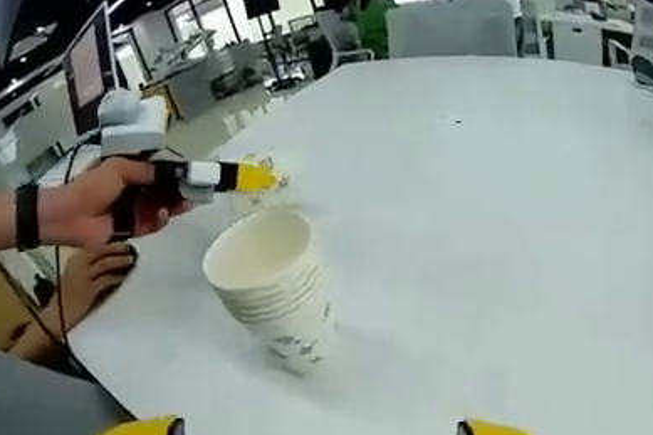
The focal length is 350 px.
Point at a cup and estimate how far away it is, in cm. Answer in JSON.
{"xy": [284, 326], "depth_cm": 22.4}
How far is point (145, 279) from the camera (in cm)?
43.9
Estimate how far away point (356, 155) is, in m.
0.538
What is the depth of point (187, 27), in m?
4.689
